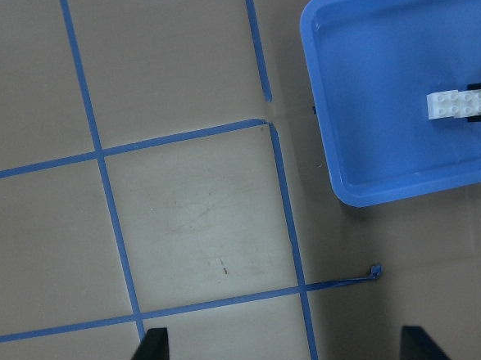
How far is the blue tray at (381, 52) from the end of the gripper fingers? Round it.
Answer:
43 centimeters.
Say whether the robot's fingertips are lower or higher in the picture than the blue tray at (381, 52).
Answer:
Lower.
